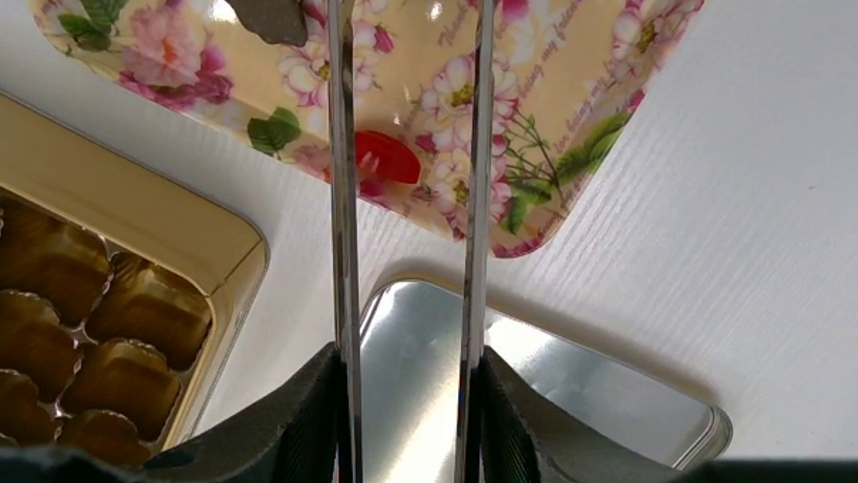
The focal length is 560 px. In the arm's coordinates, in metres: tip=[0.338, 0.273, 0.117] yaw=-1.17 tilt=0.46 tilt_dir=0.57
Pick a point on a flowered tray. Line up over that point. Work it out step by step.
Flowered tray: at (592, 20)
Where the gripper would land: (432, 235)
Offset right in the picture ≈ 0.056 m
Offset up in the picture ≈ 0.084 m
Picture right, in the arm's axes = (cos(yaw), sin(yaw)) = (cos(-1.17), sin(-1.17)) = (0.390, -0.921)
Picture up, in the arm's axes = (-sin(yaw), cos(yaw)) = (0.921, 0.390)
Move = offset right × picture right + offset up × picture up = 0.056 × (0.390, -0.921) + 0.084 × (0.921, 0.390) = (0.099, -0.019) m
New position = tip + move = (0.338, 0.273) + (0.099, -0.019) = (0.437, 0.254) m
Distance to move = √(0.099² + (-0.019)²) = 0.101 m
Lined up before moving (within 0.02 m)? 0.101 ≥ 0.02, so no
